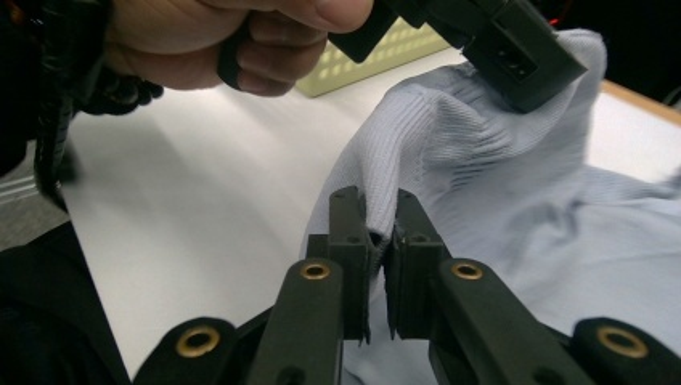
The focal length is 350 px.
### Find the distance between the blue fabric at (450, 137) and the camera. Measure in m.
0.133

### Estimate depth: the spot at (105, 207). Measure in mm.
206

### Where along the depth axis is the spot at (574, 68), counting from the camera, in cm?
11.2

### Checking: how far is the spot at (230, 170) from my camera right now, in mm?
240

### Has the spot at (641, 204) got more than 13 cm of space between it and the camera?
Yep

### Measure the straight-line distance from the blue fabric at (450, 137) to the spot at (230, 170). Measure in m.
0.159

